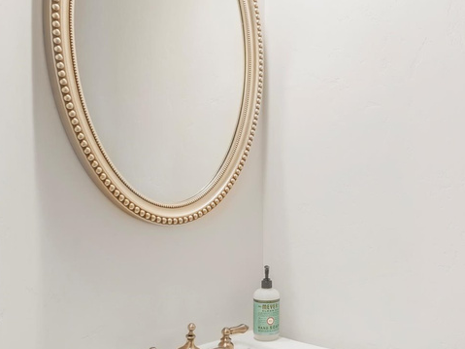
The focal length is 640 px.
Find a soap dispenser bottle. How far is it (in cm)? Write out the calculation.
Pixel: (267, 310)
Opposite edges: (267, 265), (267, 339)
Apparent size = 339 - 265 = 74 px
Real size ≈ 17.5 cm
Depth = focal length * real size / apparent size = 640 * 17.5 / 74 = 151.4 cm
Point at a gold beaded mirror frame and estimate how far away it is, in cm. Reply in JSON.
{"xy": [65, 39], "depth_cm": 115.0}
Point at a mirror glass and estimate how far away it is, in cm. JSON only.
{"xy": [159, 41], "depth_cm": 135.4}
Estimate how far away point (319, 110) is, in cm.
153.4
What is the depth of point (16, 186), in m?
1.075
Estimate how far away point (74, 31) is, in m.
1.173
